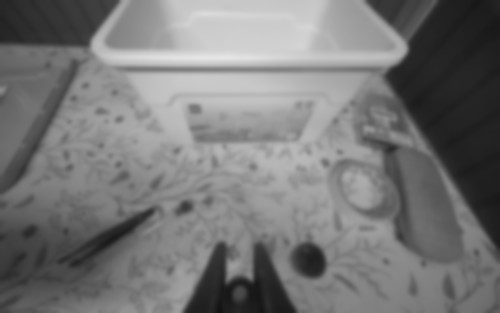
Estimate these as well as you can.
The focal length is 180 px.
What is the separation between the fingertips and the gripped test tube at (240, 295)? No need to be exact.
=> 0.03 meters
